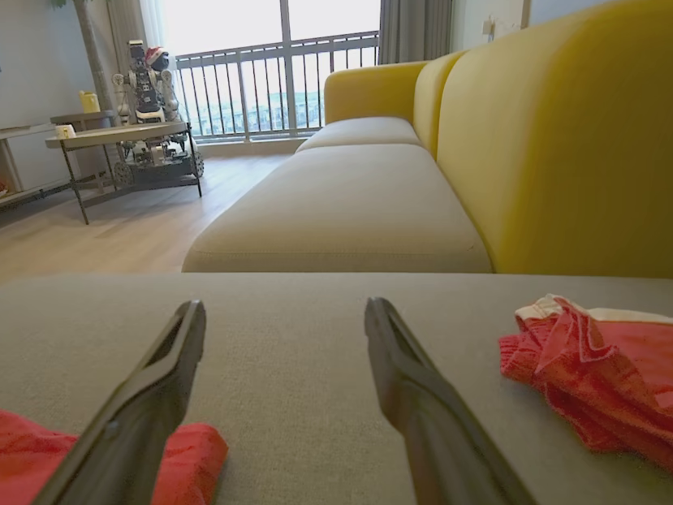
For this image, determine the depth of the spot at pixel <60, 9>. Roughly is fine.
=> ~259 cm
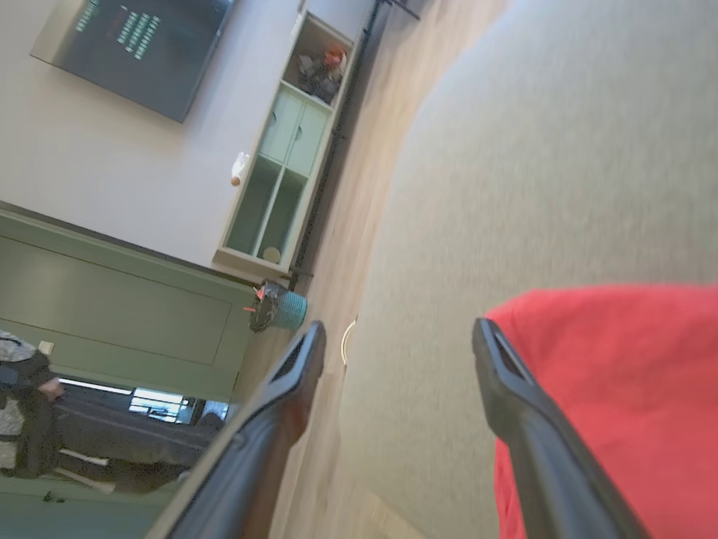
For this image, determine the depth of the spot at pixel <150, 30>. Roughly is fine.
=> ~200 cm
